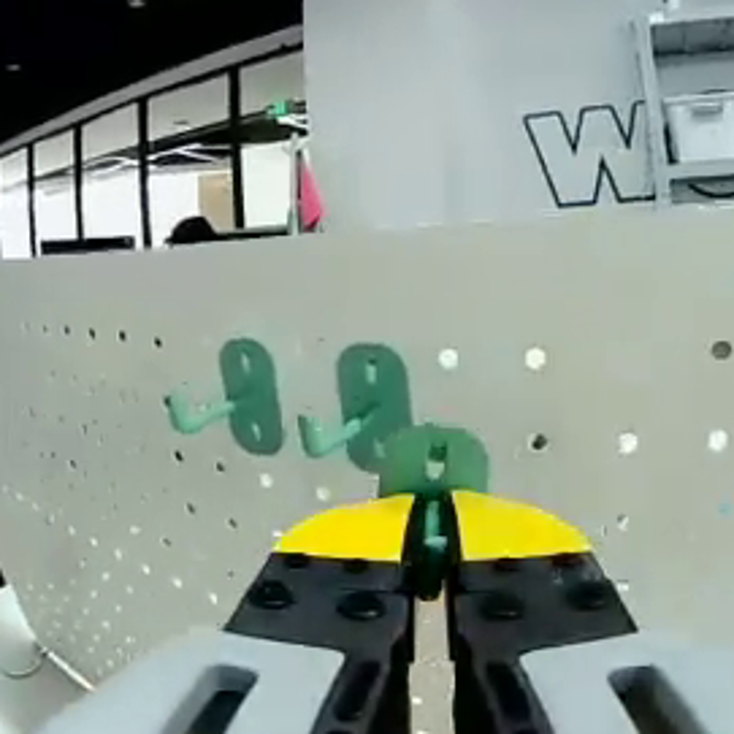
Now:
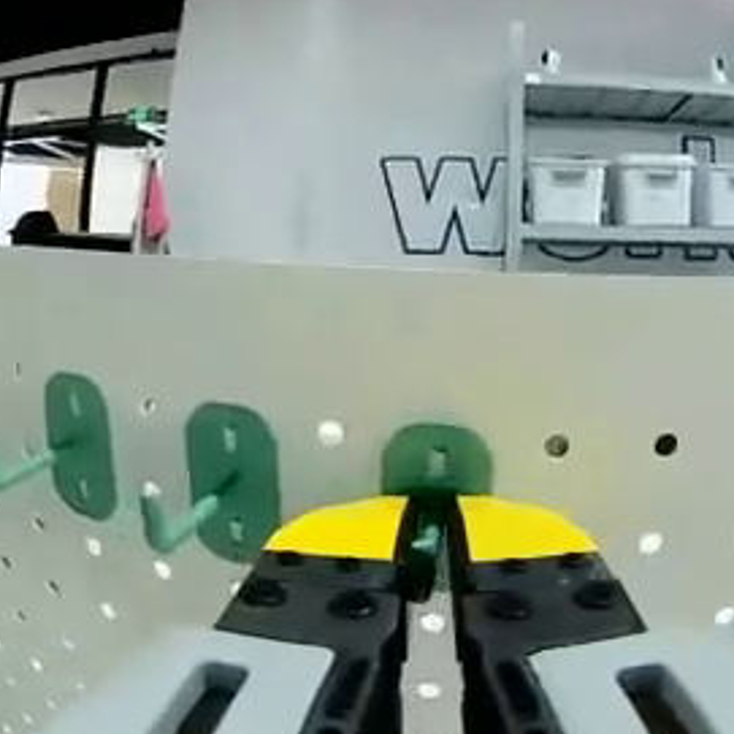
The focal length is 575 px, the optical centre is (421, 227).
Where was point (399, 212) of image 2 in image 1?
[548, 167]
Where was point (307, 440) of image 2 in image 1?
[430, 366]
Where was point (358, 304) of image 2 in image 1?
[459, 253]
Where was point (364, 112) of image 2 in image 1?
[498, 74]
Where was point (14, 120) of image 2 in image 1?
[154, 135]
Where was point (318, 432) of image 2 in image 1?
[439, 358]
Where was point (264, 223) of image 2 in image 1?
[416, 196]
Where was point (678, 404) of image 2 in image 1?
[726, 315]
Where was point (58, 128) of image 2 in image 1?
[199, 135]
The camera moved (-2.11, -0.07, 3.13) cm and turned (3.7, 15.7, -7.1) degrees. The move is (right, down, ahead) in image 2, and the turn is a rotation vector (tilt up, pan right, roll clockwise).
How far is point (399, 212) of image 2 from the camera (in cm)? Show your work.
In image 1: (548, 167)
Lens distortion: small
Without the rotation = (548, 167) rotated by (-3.7, -15.7, 7.1) degrees = (393, 211)
Parallax in x = 393 - 399 = -6 px, too small to triangulate
Depth ≈ 265.5 cm
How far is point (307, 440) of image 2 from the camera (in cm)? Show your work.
In image 1: (430, 366)
Lens distortion: too large to triangulate
Depth ≈ 12.6 cm
